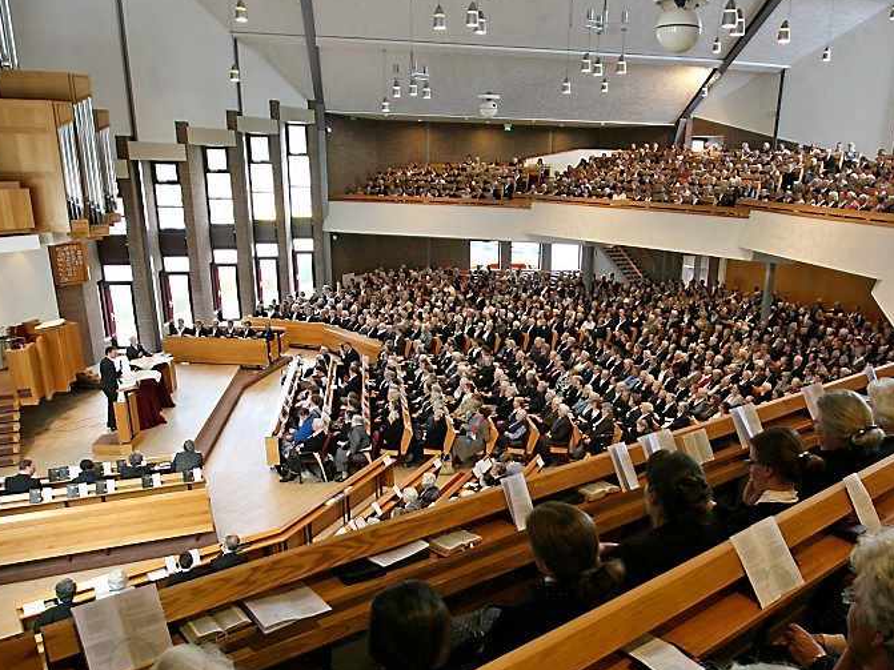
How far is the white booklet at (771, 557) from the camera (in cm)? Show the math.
Opposite edges: (750, 525), (784, 598)
Actual size ≈ 24.2 cm
Size in the image = √((784 - 750)² + (598 - 525)²) = 81 px
Focal length ≈ 710 px
Depth = focal length · actual size / size in the image = 710 · 24.2 / 81 = 212.1 cm
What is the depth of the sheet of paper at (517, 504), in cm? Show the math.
Opposite edges: (508, 476), (524, 529)
Actual size ≈ 20.5 cm
Size in the image = √((524 - 508)² + (529 - 476)²) = 55 px
Depth = focal length · actual size / size in the image = 710 · 20.5 / 55 = 264.6 cm
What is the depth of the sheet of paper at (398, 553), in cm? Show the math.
Opposite edges: (372, 563), (428, 543)
Actual size ≈ 19.5 cm
Size in the image = √((428 - 372)² + (563 - 543)²) = 59 px
Depth = focal length · actual size / size in the image = 710 · 19.5 / 59 = 234.7 cm
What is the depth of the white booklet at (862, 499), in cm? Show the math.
Opposite edges: (850, 474), (874, 532)
Actual size ≈ 21.7 cm
Size in the image = √((874 - 850)² + (532 - 474)²) = 63 px
Depth = focal length · actual size / size in the image = 710 · 21.7 / 63 = 244.6 cm
